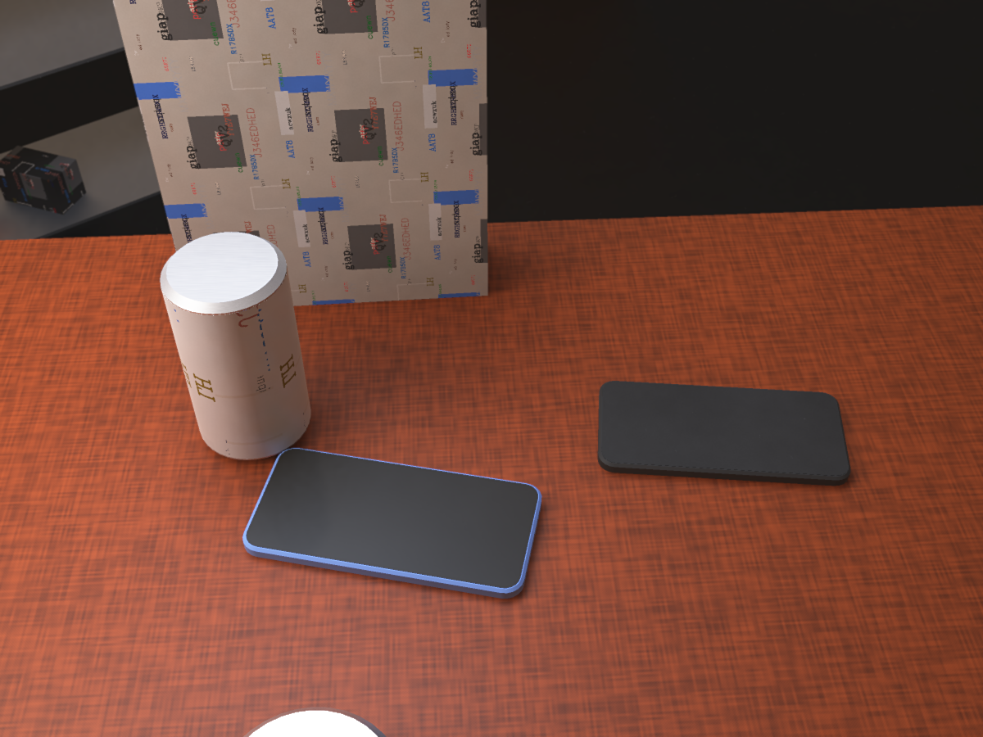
1. Which is at a greater distance from the camera, the spot at (224, 313) or the phone at (722, 433)? Reply in plain English.
The phone at (722, 433) is further away.
2. What's the 3D distance the phone at (722, 433) to the can at (238, 343)? Give it in centimetres. Reply in plain English.
Best guess: 28.1cm.
3. Out of the spot at (164, 334) and the spot at (475, 51), which one is the farther away? Reply in plain English.
Looks like the spot at (164, 334).
4. 89cm — is the can at (238, 343) closer than that to the camera?
yes
5. Depth reading at the spot at (944, 576)? Give it in centimetres. Reply in plain English.
61.0cm, roughly.
6. what depth is the spot at (281, 157) at
Give it in centimetres. Reply in plain English.
Roughly 68.1cm.
